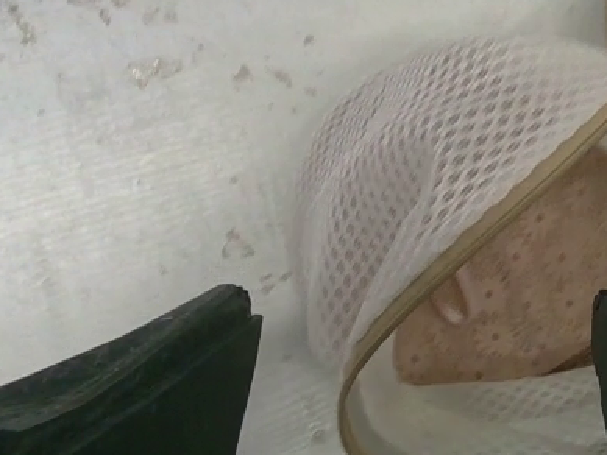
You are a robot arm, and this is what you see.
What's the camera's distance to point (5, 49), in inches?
Approx. 11.4 in.
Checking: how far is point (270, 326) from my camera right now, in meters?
Approx. 0.296 m.
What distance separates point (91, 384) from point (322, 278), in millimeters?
Approx. 139 mm.
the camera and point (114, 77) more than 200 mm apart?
Yes.
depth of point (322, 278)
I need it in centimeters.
Approx. 23.2 cm.
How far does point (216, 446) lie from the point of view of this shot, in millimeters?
Approx. 130 mm.
